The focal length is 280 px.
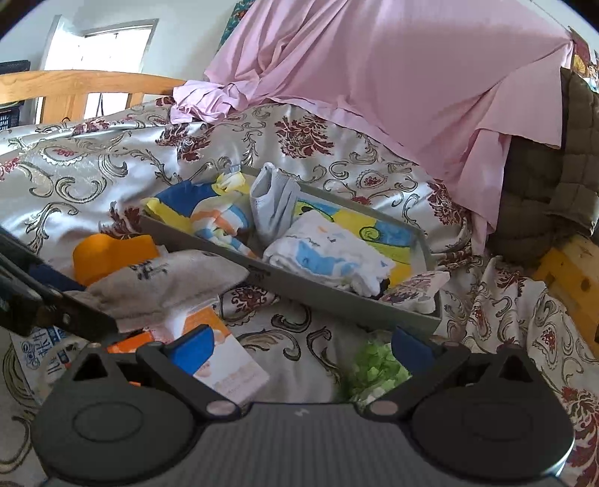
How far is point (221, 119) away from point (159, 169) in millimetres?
336

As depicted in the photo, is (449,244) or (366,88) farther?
(366,88)

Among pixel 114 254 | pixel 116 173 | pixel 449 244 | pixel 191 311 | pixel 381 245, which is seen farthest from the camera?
pixel 449 244

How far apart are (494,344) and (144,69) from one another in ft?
5.724

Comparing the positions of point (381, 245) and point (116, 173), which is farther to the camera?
point (381, 245)

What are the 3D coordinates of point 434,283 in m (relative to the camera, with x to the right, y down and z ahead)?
(0.140, 0.024, 0.274)

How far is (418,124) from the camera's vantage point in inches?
31.79

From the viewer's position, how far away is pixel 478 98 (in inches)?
27.98

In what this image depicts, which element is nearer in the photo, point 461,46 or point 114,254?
point 114,254

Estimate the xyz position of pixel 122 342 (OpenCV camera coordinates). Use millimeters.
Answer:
(-117, 53, 149)

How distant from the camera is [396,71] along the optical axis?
762mm

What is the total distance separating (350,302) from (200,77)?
1247 mm

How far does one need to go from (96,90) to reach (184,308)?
1.979 feet

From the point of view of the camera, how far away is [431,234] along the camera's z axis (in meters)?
0.519

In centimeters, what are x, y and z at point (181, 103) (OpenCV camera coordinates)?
(-32.0, -41.3, 59.4)

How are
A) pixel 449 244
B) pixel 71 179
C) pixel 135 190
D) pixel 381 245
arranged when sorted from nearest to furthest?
pixel 71 179
pixel 135 190
pixel 381 245
pixel 449 244

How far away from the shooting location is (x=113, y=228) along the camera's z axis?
0.284 meters

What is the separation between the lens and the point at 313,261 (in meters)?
0.265

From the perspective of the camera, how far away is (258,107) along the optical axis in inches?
26.76

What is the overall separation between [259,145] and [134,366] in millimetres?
540

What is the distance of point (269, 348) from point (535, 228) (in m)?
0.658

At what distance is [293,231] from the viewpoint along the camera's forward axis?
0.942 feet

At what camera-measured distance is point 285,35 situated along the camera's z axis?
0.804 metres
